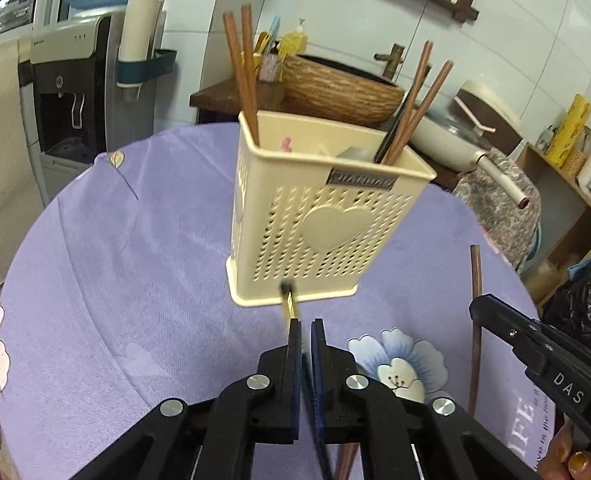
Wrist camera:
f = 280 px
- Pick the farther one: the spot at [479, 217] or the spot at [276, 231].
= spot at [479, 217]
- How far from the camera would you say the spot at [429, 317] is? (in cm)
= 28.9
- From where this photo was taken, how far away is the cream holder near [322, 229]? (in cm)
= 20.2
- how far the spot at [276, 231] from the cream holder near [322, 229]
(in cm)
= 3.4
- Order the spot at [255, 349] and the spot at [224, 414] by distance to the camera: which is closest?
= spot at [224, 414]
